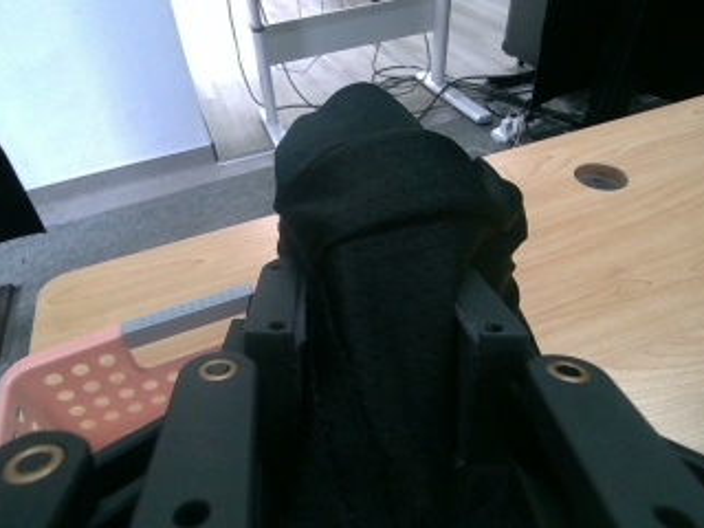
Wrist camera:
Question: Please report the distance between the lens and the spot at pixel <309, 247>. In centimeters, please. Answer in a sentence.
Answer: The spot at pixel <309, 247> appears at a camera distance of 9 cm.

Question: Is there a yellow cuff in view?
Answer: No

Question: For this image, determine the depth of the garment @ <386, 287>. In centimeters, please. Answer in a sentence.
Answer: The distance from the camera to the garment @ <386, 287> is 9 cm.

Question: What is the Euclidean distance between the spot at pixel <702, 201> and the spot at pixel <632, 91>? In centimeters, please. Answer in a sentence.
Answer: Between the spot at pixel <702, 201> and the spot at pixel <632, 91>, the distance is 136 cm.

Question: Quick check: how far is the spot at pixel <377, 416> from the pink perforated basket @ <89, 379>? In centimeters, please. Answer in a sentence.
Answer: Taking depth into account, the spot at pixel <377, 416> and the pink perforated basket @ <89, 379> are 26 cm apart.

